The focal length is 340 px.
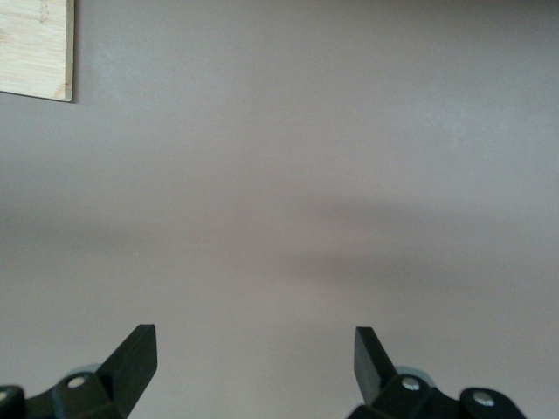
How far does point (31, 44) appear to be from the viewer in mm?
435

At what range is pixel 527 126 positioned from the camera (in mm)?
489

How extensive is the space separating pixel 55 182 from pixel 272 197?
1.031 feet

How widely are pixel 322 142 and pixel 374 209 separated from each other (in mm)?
128

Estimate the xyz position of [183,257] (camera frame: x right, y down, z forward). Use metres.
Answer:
(-0.149, 0.071, 0.515)

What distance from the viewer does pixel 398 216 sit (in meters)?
0.51

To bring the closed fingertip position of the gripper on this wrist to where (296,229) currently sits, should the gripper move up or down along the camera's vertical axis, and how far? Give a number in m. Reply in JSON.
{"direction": "up", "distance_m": 0.032}

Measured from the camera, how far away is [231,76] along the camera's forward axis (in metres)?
0.46

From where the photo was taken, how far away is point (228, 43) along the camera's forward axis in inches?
17.69

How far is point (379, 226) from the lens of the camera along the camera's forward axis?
0.52m

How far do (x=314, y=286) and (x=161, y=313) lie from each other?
24.8cm

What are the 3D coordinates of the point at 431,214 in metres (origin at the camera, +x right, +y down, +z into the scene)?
(0.229, 0.005, 0.514)

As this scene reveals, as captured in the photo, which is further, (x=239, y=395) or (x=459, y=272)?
(x=239, y=395)

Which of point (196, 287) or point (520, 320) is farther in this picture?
point (520, 320)

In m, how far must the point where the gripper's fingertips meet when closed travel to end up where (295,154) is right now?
0.35

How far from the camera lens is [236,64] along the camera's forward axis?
45.6 centimetres

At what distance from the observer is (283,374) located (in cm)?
56.9

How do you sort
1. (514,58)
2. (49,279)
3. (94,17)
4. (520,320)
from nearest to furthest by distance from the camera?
(94,17)
(514,58)
(49,279)
(520,320)

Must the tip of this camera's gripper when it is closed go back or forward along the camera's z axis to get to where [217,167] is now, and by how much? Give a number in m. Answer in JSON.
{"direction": "forward", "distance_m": 0.322}

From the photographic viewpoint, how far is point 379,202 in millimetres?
507

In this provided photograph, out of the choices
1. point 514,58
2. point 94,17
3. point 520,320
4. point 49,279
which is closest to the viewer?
point 94,17

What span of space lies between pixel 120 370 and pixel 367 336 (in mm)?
93

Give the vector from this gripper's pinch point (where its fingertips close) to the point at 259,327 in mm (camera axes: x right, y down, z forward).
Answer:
(-25, 130, 383)

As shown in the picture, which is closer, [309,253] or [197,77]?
[197,77]

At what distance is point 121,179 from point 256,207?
0.649ft

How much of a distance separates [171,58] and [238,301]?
14.48 inches

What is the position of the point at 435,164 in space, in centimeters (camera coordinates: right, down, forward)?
(22.7, -6.9, 49.7)
